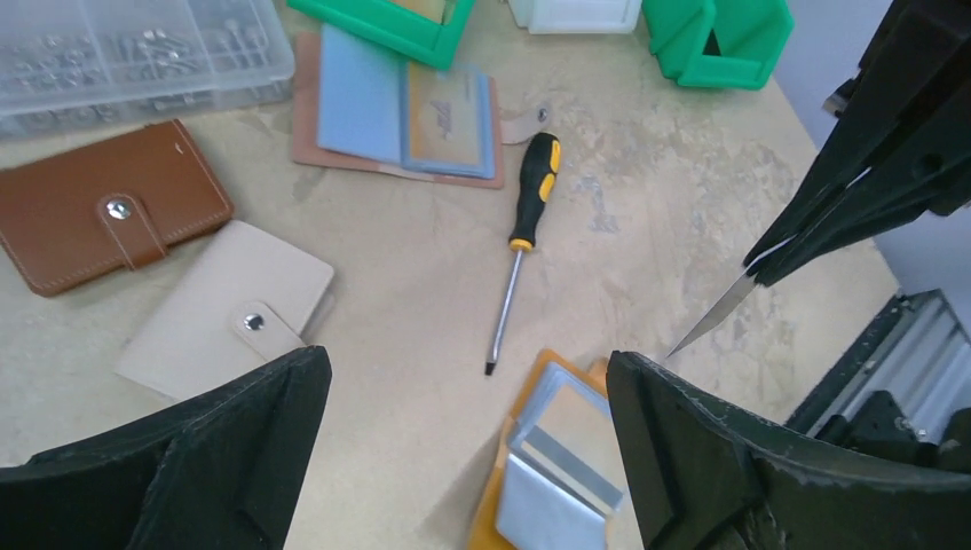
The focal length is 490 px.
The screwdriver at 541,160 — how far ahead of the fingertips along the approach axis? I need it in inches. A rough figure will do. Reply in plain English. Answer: Measured along the approach axis, the fingertips are short of the screwdriver at 541,160 by 10 in.
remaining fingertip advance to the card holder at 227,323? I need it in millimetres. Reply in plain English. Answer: Projected onto the approach axis, the distance from the fingertips to the card holder at 227,323 comes to 85 mm.
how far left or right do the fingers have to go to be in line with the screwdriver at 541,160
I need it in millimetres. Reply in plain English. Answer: The lateral offset of the screwdriver at 541,160 from the gripper fingertips is 47 mm right.
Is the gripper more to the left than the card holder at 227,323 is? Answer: nope
